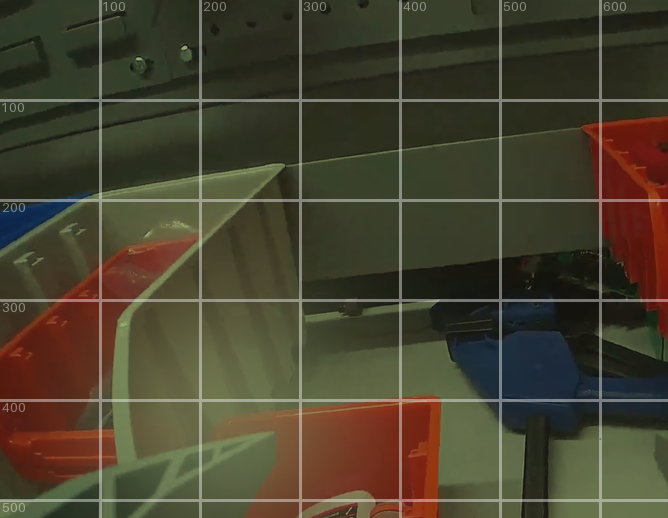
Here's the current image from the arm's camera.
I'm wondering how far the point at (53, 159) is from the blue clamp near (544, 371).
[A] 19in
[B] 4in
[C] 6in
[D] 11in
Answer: [A] 19in
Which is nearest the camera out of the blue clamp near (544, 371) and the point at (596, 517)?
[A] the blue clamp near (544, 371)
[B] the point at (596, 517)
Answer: [B] the point at (596, 517)
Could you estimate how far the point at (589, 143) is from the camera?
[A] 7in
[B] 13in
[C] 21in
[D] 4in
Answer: [B] 13in
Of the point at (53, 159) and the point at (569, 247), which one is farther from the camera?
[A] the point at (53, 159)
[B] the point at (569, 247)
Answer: [A] the point at (53, 159)
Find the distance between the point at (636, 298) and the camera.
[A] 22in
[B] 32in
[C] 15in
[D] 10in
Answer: [C] 15in
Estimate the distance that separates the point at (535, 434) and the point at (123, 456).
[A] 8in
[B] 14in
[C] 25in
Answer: [A] 8in
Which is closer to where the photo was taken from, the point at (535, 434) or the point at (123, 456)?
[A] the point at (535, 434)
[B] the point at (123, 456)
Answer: [B] the point at (123, 456)
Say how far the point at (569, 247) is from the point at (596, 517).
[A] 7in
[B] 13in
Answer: [A] 7in
